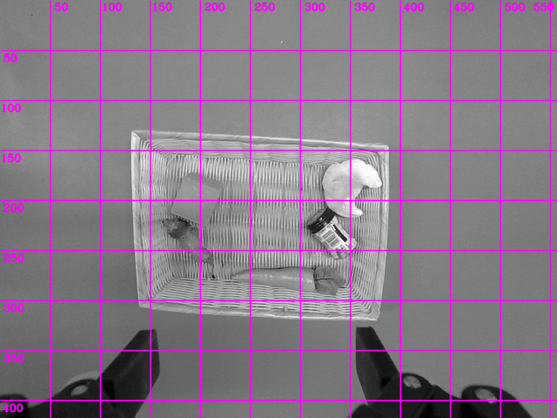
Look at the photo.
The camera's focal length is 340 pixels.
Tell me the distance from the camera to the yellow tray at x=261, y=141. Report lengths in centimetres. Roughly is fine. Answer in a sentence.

In this image, the depth of the yellow tray at x=261, y=141 is roughly 51 cm.

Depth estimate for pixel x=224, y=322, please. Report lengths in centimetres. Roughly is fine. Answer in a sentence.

The z-distance from the camera to pixel x=224, y=322 is 61 cm.

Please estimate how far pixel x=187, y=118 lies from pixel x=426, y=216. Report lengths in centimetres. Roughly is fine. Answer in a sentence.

Pixel x=426, y=216 lies at a distance from pixel x=187, y=118 of about 44 cm.

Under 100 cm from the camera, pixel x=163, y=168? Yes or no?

yes

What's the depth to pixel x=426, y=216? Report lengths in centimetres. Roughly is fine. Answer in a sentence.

The depth of pixel x=426, y=216 is 59 cm.

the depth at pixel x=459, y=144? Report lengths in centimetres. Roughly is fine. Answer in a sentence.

The distance from the camera to pixel x=459, y=144 is 57 cm.

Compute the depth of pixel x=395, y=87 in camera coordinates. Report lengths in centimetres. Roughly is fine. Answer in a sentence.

Pixel x=395, y=87 sits 56 cm from the camera.

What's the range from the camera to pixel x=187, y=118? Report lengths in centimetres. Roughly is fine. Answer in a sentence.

From where the picture was taken, pixel x=187, y=118 is about 57 cm away.

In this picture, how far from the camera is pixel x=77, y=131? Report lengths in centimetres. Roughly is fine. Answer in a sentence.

Pixel x=77, y=131 is at a depth of 57 cm.

